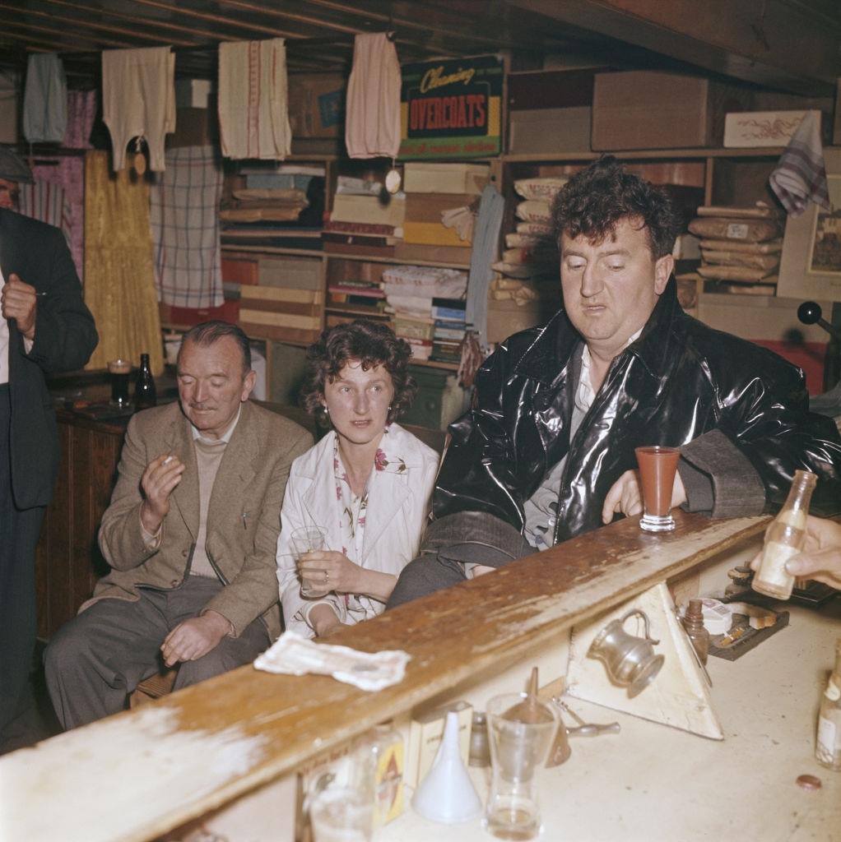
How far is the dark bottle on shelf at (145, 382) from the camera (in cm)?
453.1
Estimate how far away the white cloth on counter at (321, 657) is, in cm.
122.3
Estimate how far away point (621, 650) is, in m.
1.785
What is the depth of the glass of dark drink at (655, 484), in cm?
192.3
